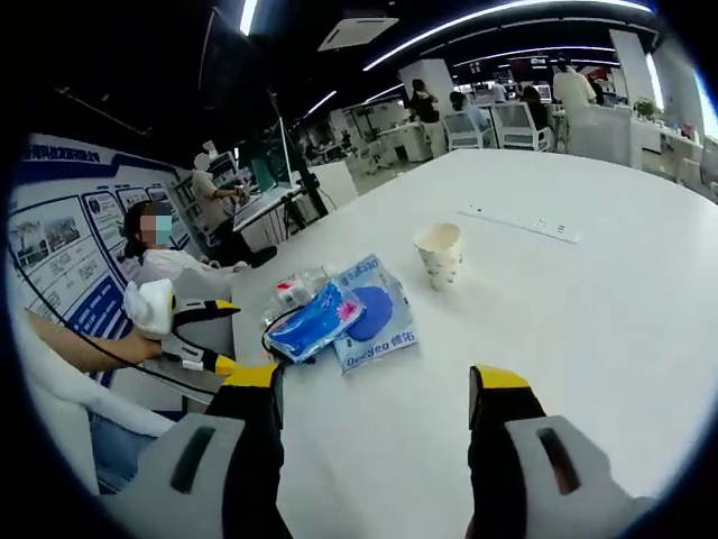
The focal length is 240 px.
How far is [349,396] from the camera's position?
0.25m

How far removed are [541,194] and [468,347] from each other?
451 millimetres

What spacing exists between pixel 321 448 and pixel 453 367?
0.580ft

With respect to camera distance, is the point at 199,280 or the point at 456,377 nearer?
the point at 456,377

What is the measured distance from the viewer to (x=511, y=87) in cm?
202.2

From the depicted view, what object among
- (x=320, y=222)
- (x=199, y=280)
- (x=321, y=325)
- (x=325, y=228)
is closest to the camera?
(x=321, y=325)

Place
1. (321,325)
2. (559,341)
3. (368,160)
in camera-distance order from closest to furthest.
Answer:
(559,341)
(321,325)
(368,160)

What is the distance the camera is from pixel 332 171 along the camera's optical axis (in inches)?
87.20

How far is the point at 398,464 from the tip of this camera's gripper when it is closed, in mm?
145

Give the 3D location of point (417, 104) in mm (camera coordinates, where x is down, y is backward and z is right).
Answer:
(-2343, -2919, 716)

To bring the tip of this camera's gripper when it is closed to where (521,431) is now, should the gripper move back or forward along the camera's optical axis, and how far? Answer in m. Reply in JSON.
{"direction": "back", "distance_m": 0.081}

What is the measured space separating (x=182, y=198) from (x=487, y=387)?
6.07m

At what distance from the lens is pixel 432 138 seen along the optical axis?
126.09 inches

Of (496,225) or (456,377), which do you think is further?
(496,225)

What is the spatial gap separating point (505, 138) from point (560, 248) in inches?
102.15

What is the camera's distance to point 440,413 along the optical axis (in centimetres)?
19.6

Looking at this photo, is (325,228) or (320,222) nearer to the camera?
(325,228)

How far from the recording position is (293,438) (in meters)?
0.21

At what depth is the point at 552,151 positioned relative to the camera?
1892 millimetres

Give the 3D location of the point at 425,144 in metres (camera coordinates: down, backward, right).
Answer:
(-2.186, -3.928, 1.037)

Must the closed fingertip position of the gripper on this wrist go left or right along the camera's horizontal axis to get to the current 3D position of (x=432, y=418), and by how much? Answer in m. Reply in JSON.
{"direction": "right", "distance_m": 0.052}

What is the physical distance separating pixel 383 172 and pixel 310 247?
432.1cm

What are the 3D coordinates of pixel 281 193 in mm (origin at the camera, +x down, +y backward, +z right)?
(-240, -766, -312)

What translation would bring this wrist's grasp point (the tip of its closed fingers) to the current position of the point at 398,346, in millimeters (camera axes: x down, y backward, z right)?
(43, -136, 22)

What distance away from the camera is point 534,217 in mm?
394

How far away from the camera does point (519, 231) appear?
37.9 cm

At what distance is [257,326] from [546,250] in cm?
55.8
